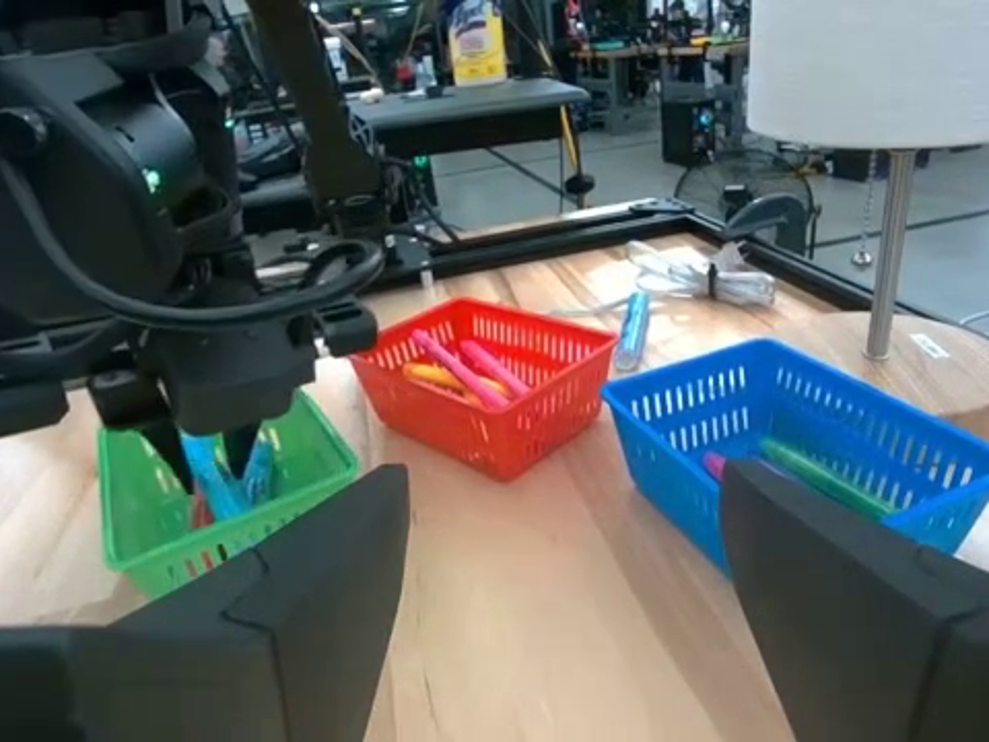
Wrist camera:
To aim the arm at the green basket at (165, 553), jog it fifteen centimetres left and eleven centimetres down.
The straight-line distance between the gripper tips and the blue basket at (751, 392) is thirty-one centimetres.
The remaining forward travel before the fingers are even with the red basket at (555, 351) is thirty-three centimetres.
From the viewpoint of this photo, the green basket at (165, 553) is twenty-eight centimetres away.
